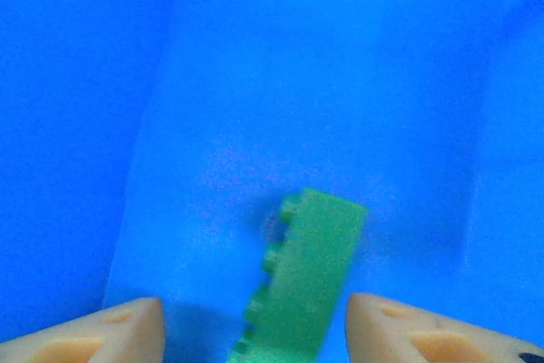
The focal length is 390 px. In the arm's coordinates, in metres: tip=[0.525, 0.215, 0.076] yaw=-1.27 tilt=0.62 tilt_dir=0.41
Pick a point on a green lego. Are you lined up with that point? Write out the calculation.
Green lego: pixel (287, 313)
Spot straight below the gripper: (258, 305)
Gap right in the image: about 0.008 m
Gap up in the image: about -0.002 m
Image right, in the arm's axes = (cos(yaw), sin(yaw)) = (cos(-1.27), sin(-1.27)) = (0.296, -0.955)
Image up, in the arm's axes = (-sin(yaw), cos(yaw)) = (0.955, 0.296)
Move = gap right * image right + gap up * image up = 0.008 * (0.296, -0.955) + (-0.002) * (0.955, 0.296) = (0.000, -0.008) m
New position = tip + move = (0.525, 0.215) + (0.000, -0.008) = (0.525, 0.207) m
Length of the move = sqrt(0.000^2 + (-0.008)^2) = 0.008 m
Lined up (within 0.02 m)? 0.008 < 0.02, so yes
